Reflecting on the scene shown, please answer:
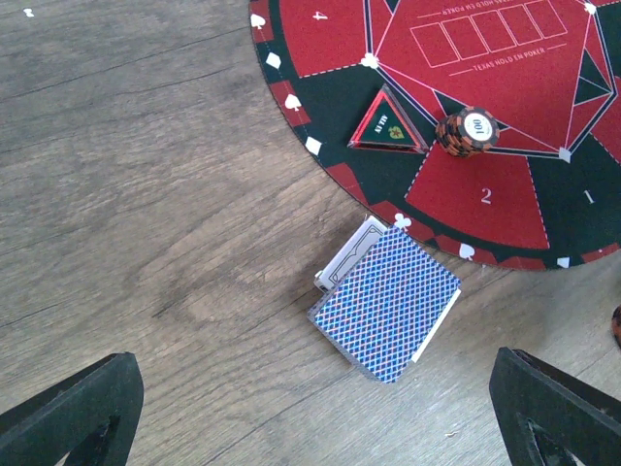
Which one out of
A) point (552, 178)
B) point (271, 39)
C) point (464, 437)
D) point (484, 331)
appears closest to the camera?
point (464, 437)

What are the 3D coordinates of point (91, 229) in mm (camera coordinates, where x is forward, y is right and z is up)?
(259, -153, 5)

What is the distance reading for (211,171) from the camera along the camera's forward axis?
28.8cm

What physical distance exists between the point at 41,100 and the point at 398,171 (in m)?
0.277

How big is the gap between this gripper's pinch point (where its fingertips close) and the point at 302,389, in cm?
17.9

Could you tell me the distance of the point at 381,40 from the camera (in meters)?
0.351

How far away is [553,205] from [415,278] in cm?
18.1

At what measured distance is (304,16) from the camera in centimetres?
34.0

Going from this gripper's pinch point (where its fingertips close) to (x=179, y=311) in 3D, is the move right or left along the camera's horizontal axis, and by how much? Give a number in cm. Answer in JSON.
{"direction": "left", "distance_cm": 9.2}

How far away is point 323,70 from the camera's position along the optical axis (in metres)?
0.330

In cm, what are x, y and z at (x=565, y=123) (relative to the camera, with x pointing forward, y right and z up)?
(37.2, 24.8, 11.1)

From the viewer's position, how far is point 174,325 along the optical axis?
0.254m

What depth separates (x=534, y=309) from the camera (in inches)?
12.33

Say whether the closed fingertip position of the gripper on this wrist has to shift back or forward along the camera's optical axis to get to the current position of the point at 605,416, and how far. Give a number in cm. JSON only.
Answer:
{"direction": "back", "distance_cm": 3.5}

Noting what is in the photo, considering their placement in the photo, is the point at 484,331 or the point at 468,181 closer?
the point at 484,331

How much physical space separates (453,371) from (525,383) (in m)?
0.225

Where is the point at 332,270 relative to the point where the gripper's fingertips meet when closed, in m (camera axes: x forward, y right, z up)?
(0.172, 0.012, 0.011)

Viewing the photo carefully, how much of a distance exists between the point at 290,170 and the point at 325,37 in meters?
0.135

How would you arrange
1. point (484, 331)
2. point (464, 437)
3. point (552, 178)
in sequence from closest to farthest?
1. point (464, 437)
2. point (484, 331)
3. point (552, 178)

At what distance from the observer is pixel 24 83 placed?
276mm

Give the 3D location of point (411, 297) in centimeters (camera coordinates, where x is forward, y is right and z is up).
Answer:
(25.1, 6.4, -4.0)

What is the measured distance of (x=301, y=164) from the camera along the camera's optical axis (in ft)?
0.998

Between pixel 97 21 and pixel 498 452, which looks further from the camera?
pixel 97 21

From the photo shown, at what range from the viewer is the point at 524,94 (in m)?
0.370

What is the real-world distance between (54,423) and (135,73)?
297 millimetres

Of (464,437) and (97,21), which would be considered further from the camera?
(97,21)

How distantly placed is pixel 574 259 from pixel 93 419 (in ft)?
1.231
